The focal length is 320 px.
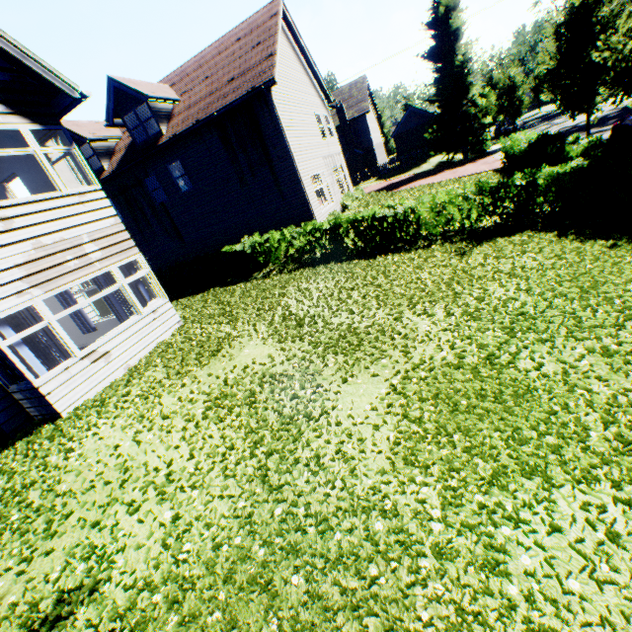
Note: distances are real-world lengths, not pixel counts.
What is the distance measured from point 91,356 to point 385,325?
23.2 feet

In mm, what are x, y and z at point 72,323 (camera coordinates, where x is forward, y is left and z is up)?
(12648, 9743, -296)

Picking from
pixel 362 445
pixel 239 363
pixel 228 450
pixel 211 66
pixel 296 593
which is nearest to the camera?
pixel 296 593

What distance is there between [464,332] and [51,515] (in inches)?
289

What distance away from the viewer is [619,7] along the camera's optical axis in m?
14.7

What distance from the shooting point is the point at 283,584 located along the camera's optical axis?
305 centimetres

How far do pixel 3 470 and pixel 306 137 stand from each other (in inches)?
707

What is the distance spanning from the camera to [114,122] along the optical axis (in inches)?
663

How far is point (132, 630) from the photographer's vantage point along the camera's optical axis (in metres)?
3.04

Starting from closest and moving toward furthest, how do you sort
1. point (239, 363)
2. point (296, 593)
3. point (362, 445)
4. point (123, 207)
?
point (296, 593) → point (362, 445) → point (239, 363) → point (123, 207)

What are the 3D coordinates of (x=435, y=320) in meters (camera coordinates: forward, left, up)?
(6.63, -2.52, -0.09)

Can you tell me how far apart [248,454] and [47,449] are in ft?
14.5

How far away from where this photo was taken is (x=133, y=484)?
4.77 meters

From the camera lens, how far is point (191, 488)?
436 centimetres

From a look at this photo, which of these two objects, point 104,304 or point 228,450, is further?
point 104,304

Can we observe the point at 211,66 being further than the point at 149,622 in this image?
Yes

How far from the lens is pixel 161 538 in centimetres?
380

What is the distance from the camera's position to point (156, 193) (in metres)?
18.8

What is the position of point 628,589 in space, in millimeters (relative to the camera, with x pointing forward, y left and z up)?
(2463, -2436, -2128)

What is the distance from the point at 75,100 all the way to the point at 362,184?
3383 centimetres

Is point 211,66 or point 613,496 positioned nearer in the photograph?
point 613,496

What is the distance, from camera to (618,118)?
910 inches

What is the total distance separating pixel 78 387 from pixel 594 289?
37.0 feet
